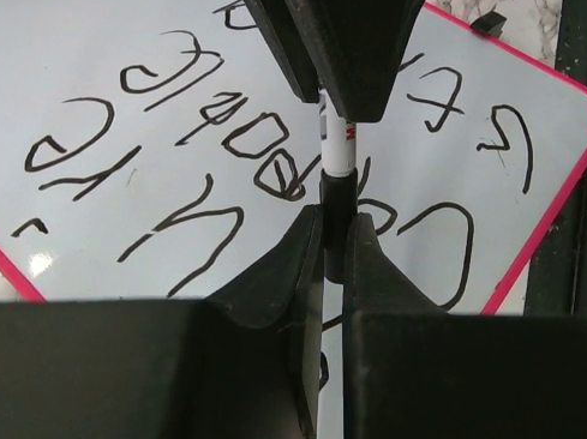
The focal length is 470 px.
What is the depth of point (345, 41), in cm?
9.7
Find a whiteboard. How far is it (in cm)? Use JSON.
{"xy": [143, 149], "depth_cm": 25.2}
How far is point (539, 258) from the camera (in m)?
0.32
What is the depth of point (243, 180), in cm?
24.5
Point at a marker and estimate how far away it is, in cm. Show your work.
Location: (339, 131)
Edges: (320, 186), (356, 186)
Apparent size = 356 - 320 = 36 px
Real size ≈ 1.0 cm
Depth = focal length × real size / apparent size = 470 × 1.0 / 36 = 13.1 cm
